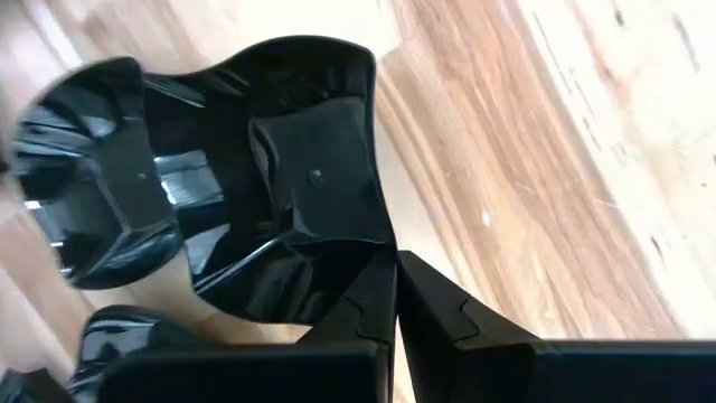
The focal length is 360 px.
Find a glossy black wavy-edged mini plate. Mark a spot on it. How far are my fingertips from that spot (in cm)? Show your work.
Where the fingertips would meet: pixel (399, 263), depth ≈ 10.9 cm
Glossy black wavy-edged mini plate: pixel (254, 127), depth ≈ 13.4 cm
Forward = object depth − fingertip depth = 13.4 − 10.9 = 2.5 cm
Right of the fingertips ≈ -5.1 cm
Down from the fingertips ≈ -4.6 cm
Total distance = √(forward² + right² + down²) = √(2.5² + (-5.1)² + (-4.6)²) = 7.3 cm
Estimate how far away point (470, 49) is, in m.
0.132
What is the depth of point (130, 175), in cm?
16.1
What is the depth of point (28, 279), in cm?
21.6
